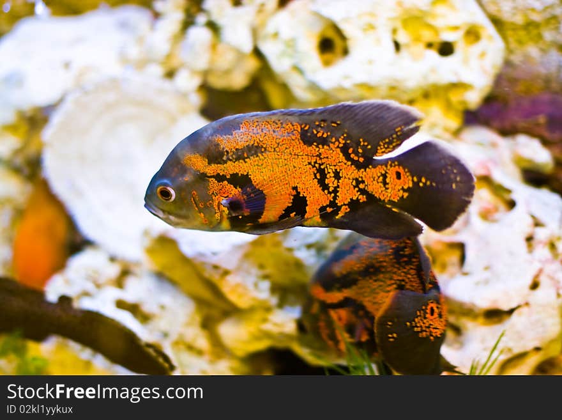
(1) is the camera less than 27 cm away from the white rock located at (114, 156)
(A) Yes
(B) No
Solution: B
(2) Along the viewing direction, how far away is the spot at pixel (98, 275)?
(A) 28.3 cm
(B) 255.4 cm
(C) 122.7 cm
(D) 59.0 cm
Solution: D
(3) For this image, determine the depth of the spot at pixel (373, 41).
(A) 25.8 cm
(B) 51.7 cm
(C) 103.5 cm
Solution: B
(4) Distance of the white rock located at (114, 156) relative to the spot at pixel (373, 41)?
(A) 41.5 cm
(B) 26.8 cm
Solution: B
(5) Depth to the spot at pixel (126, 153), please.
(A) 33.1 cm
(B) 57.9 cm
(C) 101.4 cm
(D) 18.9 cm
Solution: B
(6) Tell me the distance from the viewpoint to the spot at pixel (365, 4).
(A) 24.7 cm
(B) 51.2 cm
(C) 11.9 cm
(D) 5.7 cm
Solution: B
